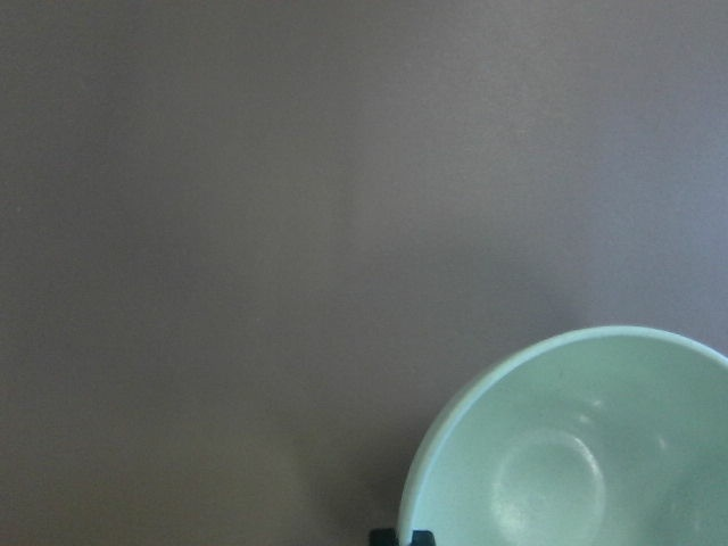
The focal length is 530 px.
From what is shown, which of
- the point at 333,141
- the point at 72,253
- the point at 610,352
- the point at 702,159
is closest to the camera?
the point at 610,352

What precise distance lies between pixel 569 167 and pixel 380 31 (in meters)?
0.110

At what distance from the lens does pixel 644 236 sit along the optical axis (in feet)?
0.827

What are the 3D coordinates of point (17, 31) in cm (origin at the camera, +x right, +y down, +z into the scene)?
(-14.7, -10.4, 22.2)

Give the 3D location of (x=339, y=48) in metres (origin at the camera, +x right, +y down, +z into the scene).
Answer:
(-0.011, -0.104, 0.243)

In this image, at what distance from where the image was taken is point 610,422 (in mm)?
201

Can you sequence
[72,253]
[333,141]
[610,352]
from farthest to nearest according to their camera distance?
[333,141], [72,253], [610,352]

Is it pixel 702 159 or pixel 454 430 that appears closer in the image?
pixel 454 430

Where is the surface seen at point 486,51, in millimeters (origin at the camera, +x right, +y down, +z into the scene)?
(58, -108, 254)

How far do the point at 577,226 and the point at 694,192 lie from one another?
6.6 centimetres

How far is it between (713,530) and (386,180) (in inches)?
7.21

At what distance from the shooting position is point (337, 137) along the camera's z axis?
0.236m

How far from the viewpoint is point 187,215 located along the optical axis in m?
0.222

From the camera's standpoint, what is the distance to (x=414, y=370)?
0.743 feet

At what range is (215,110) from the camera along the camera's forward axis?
0.754 feet

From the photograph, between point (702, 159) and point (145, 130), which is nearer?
point (145, 130)

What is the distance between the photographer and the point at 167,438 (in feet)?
0.683

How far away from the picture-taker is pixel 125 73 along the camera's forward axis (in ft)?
0.743

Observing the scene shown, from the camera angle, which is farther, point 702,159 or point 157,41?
point 702,159

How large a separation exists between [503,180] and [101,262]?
178 mm

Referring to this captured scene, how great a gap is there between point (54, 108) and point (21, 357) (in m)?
0.103

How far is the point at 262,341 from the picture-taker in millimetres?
219

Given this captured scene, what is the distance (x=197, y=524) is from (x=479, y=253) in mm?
162
